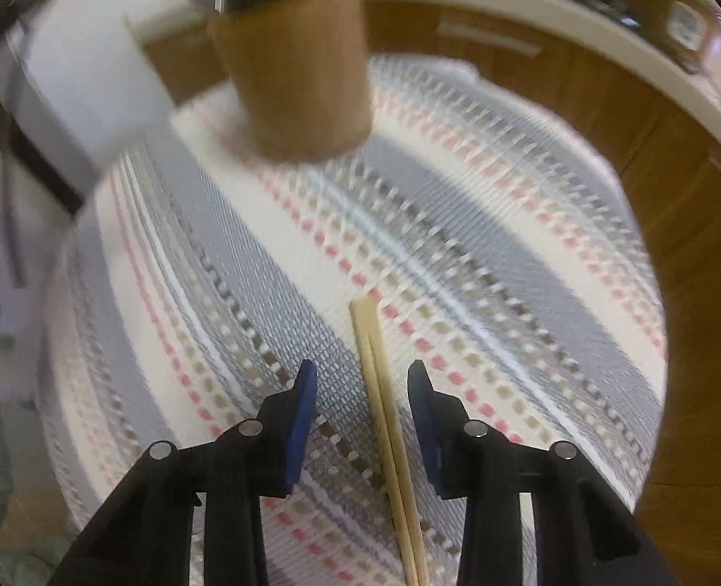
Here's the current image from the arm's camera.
> Please report the distance between the lens and pixel (209,127).
Options: 6 inches | 10 inches
10 inches
> Which one is less deep in the scene, pixel (432,278) or pixel (461,415)?
Options: pixel (432,278) | pixel (461,415)
pixel (461,415)
> Depth to pixel (295,113), please.
Options: 6 inches | 10 inches
6 inches
